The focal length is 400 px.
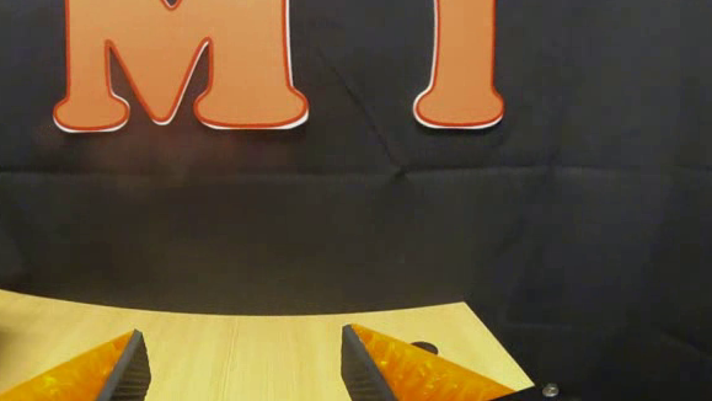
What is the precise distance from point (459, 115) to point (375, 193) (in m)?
0.181

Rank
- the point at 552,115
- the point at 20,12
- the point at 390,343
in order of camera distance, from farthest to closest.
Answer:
the point at 552,115 → the point at 20,12 → the point at 390,343

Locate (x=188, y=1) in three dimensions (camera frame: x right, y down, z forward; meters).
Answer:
(-0.197, -0.291, 0.408)

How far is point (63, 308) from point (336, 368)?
500 millimetres

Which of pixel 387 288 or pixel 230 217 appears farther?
pixel 387 288

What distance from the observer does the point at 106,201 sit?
49.5 centimetres

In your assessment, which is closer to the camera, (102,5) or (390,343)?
(390,343)

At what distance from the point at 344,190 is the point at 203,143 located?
0.702 ft

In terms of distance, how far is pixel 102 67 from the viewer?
0.412m

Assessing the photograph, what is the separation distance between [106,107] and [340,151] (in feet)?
1.098

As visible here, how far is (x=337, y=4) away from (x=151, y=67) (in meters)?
0.267

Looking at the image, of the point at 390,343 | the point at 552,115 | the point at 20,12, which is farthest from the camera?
the point at 552,115

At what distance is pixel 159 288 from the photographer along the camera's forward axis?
0.579m

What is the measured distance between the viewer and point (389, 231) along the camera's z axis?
2.019 feet

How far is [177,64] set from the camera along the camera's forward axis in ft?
1.438

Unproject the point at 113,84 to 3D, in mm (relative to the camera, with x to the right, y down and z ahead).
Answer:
(-316, -177, 427)

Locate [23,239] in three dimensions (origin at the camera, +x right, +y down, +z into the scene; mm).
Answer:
(-553, 94, 490)

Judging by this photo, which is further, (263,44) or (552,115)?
(552,115)

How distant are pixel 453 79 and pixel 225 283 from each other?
49.8 cm

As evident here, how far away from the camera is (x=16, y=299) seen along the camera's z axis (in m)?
0.521

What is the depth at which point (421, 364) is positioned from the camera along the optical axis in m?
0.124

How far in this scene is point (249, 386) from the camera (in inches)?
18.77

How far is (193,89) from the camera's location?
1.500 feet
